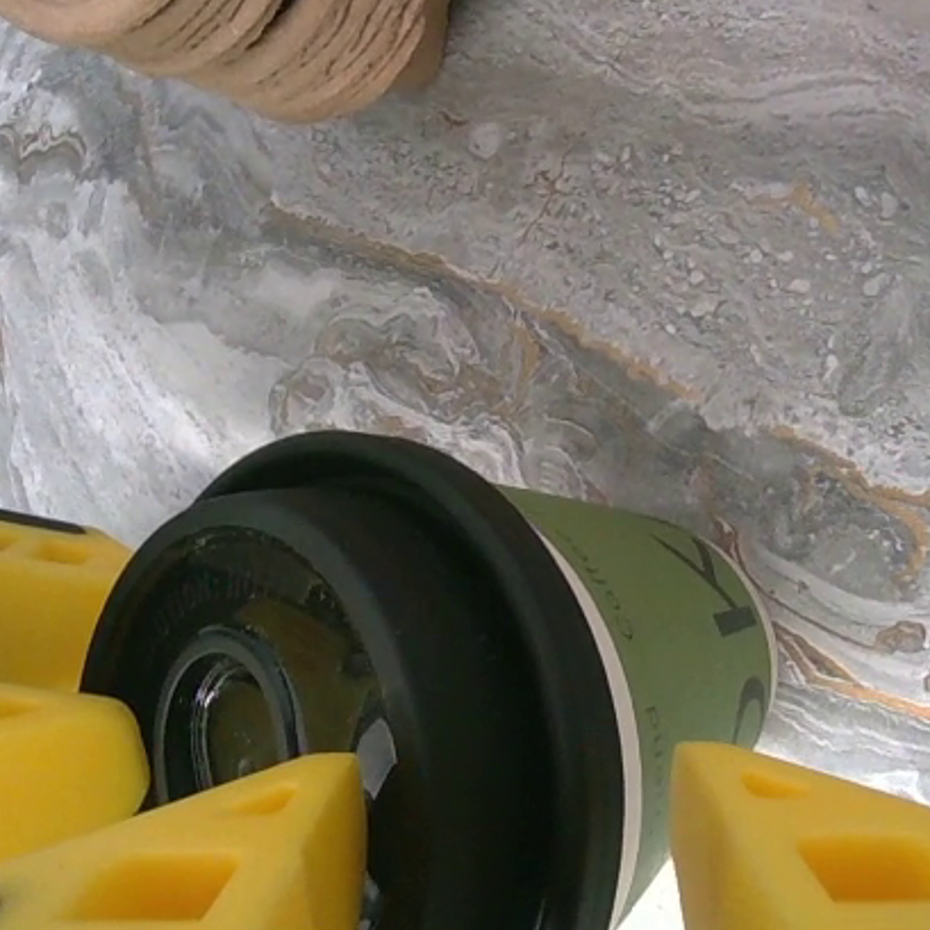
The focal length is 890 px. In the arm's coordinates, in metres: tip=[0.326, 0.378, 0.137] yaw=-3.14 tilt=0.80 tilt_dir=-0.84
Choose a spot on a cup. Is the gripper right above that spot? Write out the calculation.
Cup: pixel (512, 651)
Where the gripper would land: (517, 789)
Error right in the picture ≈ -0.003 m
Error up in the picture ≈ 0.014 m
Picture right, in the arm's axes = (cos(yaw), sin(yaw)) = (cos(-3.14), sin(-3.14)) = (-1.000, -0.002)
Picture up, in the arm's axes = (-sin(yaw), cos(yaw)) = (0.002, -1.000)
Move = error right · picture right + error up · picture up = -0.003 · (-1.000, -0.002) + 0.014 · (0.002, -1.000) = (0.003, -0.014) m
Target = tip + move = (0.326, 0.378) + (0.003, -0.014) = (0.329, 0.364) m
Length of the move = √(0.003² + (-0.014)²) = 0.014 m
Lined up (within 0.02 m)? 0.014 < 0.02, so yes
